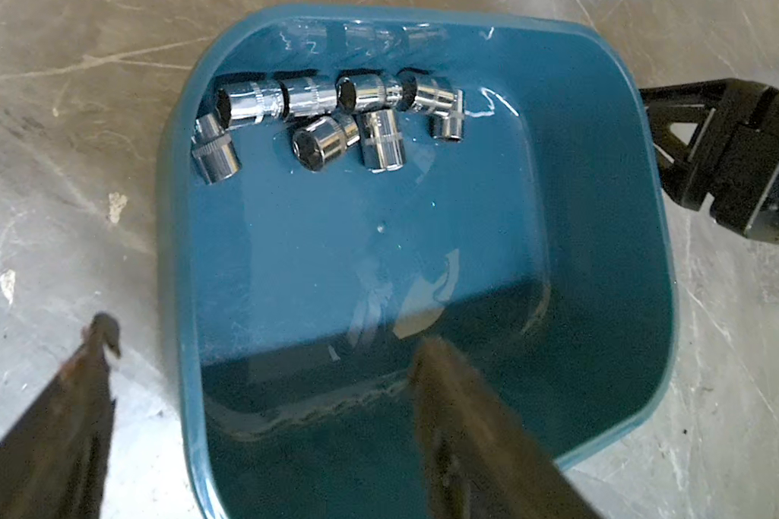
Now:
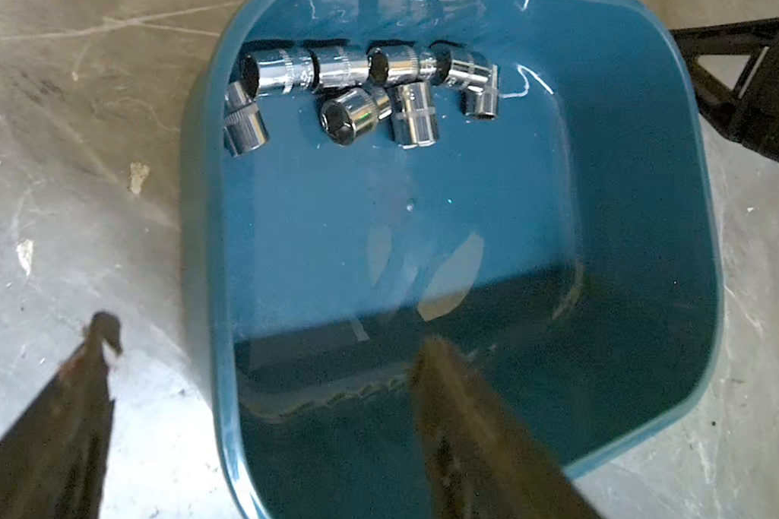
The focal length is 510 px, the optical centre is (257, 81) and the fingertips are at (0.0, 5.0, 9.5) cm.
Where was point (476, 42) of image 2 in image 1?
[442, 68]
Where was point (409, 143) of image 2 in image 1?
[378, 168]
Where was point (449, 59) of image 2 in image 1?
[415, 86]
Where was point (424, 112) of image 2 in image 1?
[391, 138]
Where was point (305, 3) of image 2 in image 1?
[275, 37]
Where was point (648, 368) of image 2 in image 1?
[610, 379]
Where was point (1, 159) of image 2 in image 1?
out of view
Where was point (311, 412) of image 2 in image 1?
[284, 430]
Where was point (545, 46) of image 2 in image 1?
[509, 72]
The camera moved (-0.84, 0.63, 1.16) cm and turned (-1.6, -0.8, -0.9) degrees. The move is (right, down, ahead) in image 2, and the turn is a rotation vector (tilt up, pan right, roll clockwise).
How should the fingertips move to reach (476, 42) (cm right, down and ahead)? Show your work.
Match in image 1: (442, 68)
Lens distortion: small
Without the rotation = (442, 68) rotated by (1.6, 0.8, 0.9) degrees = (451, 57)
Parallax in x = 451 − 476 = -25 px
Pixels from centre = 451 − 257 = 194 px
Depth = (focal length × move right − pixels from centre × move ahead) / parallax = (510 × (-0.84) − 194 × 1.16) / (-25) = (-428.4 − 225.04) / (-25) = -653.44 / (-25) = 26.1 cm
Right of the camera = (x − centre x) × depth / focal length = (476 − 257) × 26.1 / 510 = 11.2 cm
Down from the camera = (y − centre y) × depth / focal length = (42 − 81) × 26.1 / 510 = -2.0 cm
Offset = (right, down, depth) − fingertips = (11.2, -2.0, 26.1) − (0.0, 5.0, 9.5) = (11.2, -7.0, 16.6) cm
Between the fingers? no
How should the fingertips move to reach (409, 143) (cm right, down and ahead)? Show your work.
Match in image 1: (378, 168)
Lens distortion: small
Without the rotation = (378, 168) rotated by (1.6, 0.8, 0.9) degrees = (384, 156)
Parallax in x = 384 − 409 = -25 px
Pixels from centre = 384 − 257 = 127 px
Depth = (focal length × move right − pixels from centre × move ahead) / parallax = (510 × (-0.84) − 127 × 1.16) / (-25) = (-428.4 − 147.32) / (-25) = -575.72 / (-25) = 23.0 cm
Right of the camera ≈ 6.9 cm
Down from the camera ≈ 2.6 cm
Offset = (right, down, depth) − fingertips = (6.9, 2.6, 23.0) − (0.0, 5.0, 9.5) = (6.9, -2.4, 13.5) cm
Between the fingers? no
